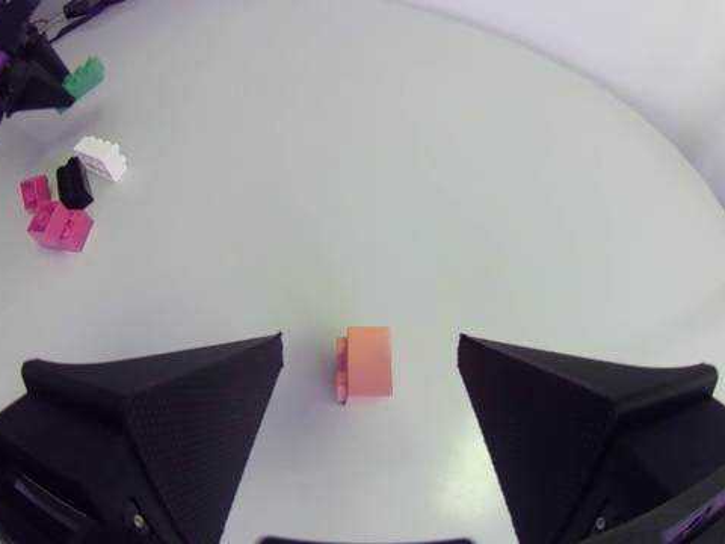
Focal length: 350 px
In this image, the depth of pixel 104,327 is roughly 197 mm.
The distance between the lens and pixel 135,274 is 217 mm.
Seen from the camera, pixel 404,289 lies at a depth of 228 mm.
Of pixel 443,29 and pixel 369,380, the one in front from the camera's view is pixel 369,380.
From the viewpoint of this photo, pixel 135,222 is 237 mm away.
